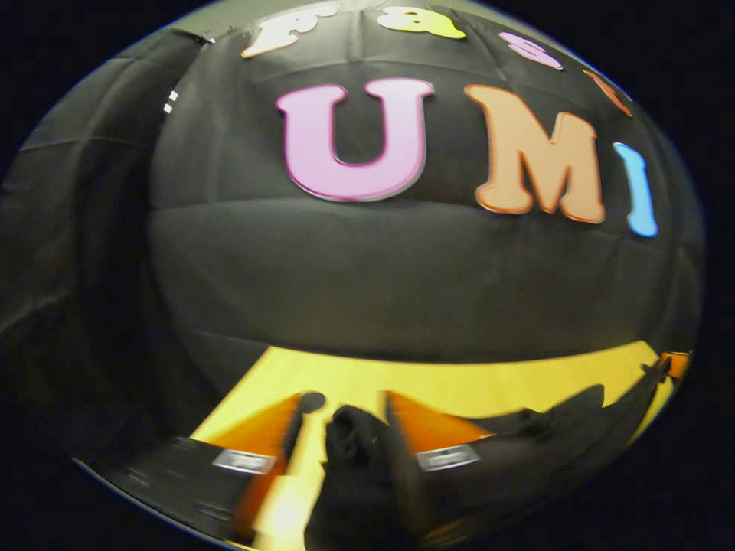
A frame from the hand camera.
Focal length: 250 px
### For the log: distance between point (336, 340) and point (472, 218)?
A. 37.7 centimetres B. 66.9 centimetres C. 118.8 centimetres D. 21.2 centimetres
A. 37.7 centimetres

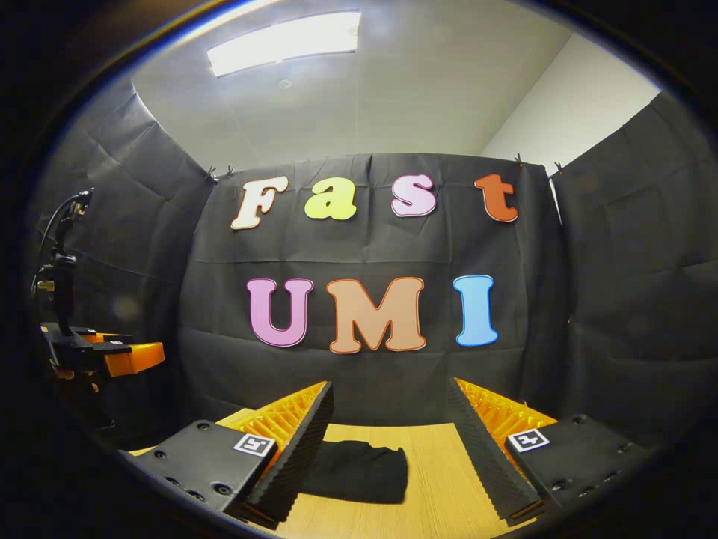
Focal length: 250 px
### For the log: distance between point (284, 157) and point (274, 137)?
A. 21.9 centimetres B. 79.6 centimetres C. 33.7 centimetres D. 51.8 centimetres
C. 33.7 centimetres

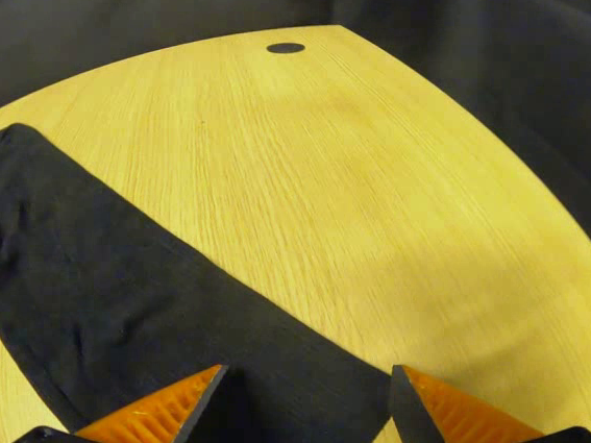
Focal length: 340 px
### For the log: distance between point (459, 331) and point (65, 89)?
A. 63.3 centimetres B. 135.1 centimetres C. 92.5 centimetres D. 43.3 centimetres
A. 63.3 centimetres

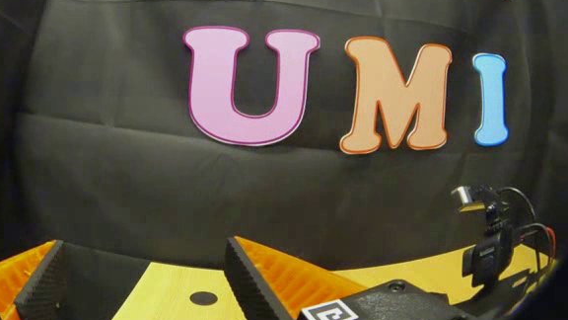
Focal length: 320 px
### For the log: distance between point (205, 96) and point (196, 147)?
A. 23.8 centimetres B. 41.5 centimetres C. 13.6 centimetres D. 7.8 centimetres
C. 13.6 centimetres

